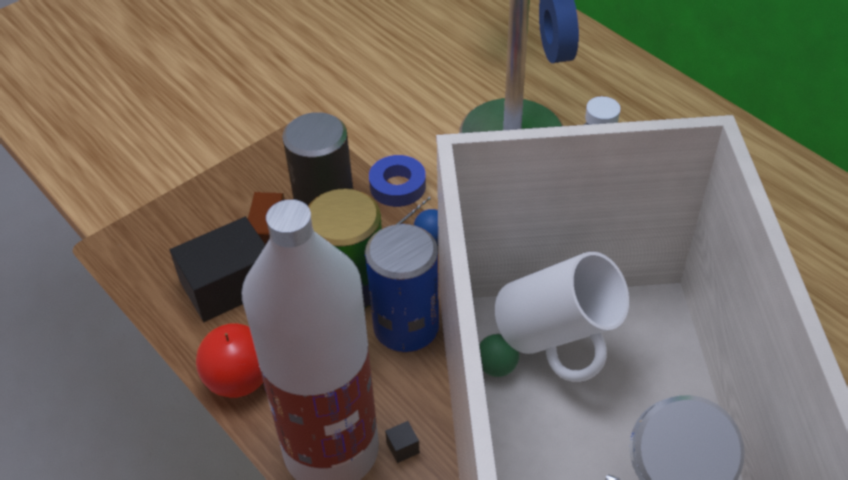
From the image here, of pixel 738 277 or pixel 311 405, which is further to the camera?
pixel 738 277

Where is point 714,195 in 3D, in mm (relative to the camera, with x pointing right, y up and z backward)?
(262, 40, -899)

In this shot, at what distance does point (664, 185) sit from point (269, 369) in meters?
0.401

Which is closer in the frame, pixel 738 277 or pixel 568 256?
pixel 738 277

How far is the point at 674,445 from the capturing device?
77.7 cm

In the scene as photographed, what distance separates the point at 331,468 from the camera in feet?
2.802

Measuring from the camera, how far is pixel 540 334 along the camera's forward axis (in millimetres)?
898

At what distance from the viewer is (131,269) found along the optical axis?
3.470ft

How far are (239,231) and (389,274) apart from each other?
0.207 m

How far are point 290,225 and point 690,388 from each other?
0.460 meters

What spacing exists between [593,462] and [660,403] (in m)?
0.130

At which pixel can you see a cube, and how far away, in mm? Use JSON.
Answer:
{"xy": [402, 441], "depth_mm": 887}

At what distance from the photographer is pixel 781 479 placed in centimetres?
78.5

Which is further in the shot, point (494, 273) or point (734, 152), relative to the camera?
point (494, 273)

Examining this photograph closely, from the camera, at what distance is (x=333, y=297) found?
709 mm

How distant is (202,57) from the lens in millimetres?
1294

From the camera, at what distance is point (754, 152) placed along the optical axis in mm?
1154

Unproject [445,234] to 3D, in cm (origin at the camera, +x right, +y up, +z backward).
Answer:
(1.8, 0.5, -83.2)
